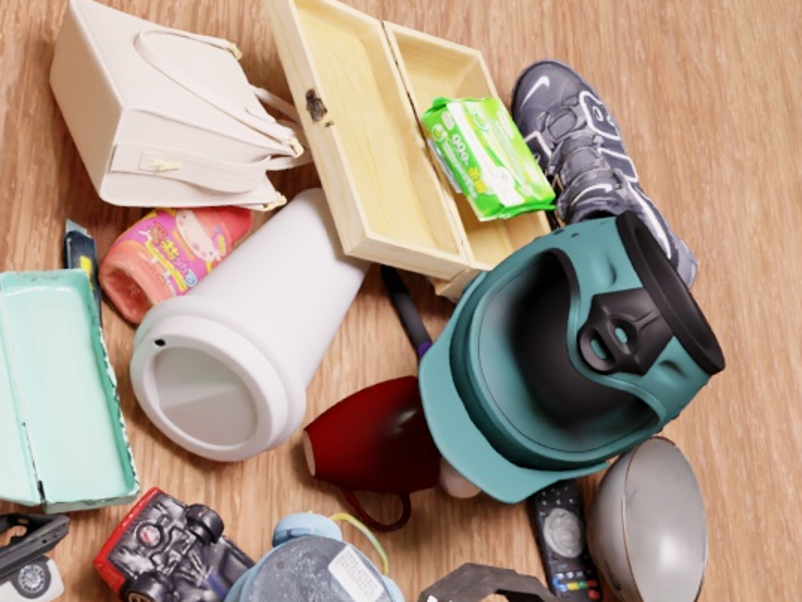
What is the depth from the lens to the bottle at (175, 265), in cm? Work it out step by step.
Edge pixels: (113, 306), (249, 209)
Physical size across the view ≈ 12.7 cm
Size in the image = √((249 − 113)² + (306 − 209)²) = 167 px
Focal length ≈ 1370 px
Depth = focal length × physical size / size in the image = 1370 × 12.7 / 167 = 104.2 cm
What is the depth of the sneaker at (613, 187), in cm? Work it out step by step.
Edge pixels: (554, 60), (685, 285)
Physical size across the view ≈ 22.3 cm
Size in the image = √((685 − 554)² + (285 − 60)²) = 260 px
Depth = focal length × physical size / size in the image = 1370 × 22.3 / 260 = 117.5 cm
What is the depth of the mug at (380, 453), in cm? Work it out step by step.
Edge pixels: (357, 391), (399, 529)
Physical size across the view ≈ 10.8 cm
Size in the image = √((399 − 357)² + (529 − 391)²) = 144 px
Depth = focal length × physical size / size in the image = 1370 × 10.8 / 144 = 102.8 cm
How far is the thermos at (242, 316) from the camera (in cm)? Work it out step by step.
Edge pixels: (153, 424), (364, 262)
Physical size across the view ≈ 19.7 cm
Size in the image = √((364 − 153)² + (424 − 262)²) = 266 px
Depth = focal length × physical size / size in the image = 1370 × 19.7 / 266 = 101.5 cm
